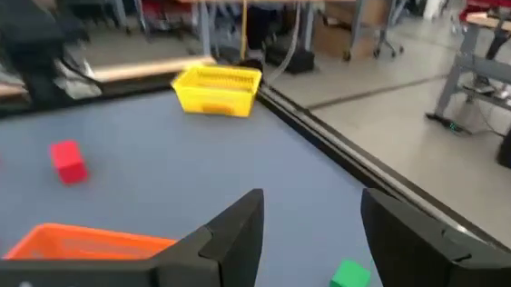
- A speaker who always confuses left and right asks for 'the left one' of the red block near (68, 162) and the green block near (350, 280) in this picture. Which do they actually want, the red block near (68, 162) or the green block near (350, 280)?
= the green block
- Which side of the green block near (350, 280) is its far side from the gripper, left or right, as the camera sees it?
= right
